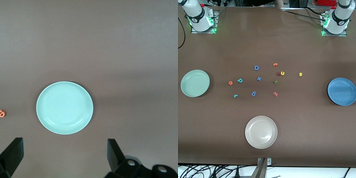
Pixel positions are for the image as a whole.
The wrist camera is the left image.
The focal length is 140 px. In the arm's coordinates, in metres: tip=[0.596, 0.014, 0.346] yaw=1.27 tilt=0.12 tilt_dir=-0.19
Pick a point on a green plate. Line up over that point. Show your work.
Green plate: pixel (64, 107)
Where the gripper would land: (70, 84)
Error right in the picture ≈ -0.022 m
Error up in the picture ≈ -0.084 m
Picture right, in the arm's axes = (cos(yaw), sin(yaw)) = (cos(1.27), sin(1.27)) = (0.296, 0.955)
Picture up, in the arm's axes = (-sin(yaw), cos(yaw)) = (-0.955, 0.296)
Move = error right * picture right + error up * picture up = -0.022 * (0.296, 0.955) + (-0.084) * (-0.955, 0.296) = (0.074, -0.046) m
New position = tip + move = (0.596, 0.014) + (0.074, -0.046) = (0.670, -0.032) m
Distance to move = sqrt(0.074^2 + (-0.046)^2) = 0.087 m
Already lined up (within 0.02 m)? 0.087 >= 0.02, so no
